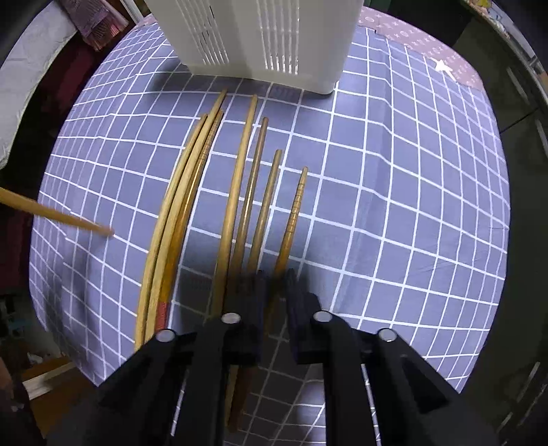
[request] As seen in the photo, which lies farther from the camera: pixel (247, 396) or pixel (360, 345)?
[reply] Probably pixel (247, 396).
[request] Work out how far pixel (214, 200) is from the camera's viewpoint.
[reply] Close to 13.6 centimetres.
[request] Let me know how far beyond pixel (308, 60) pixel (146, 232) sits along the viewing direction.
[reply] Estimated 3.2 centimetres.
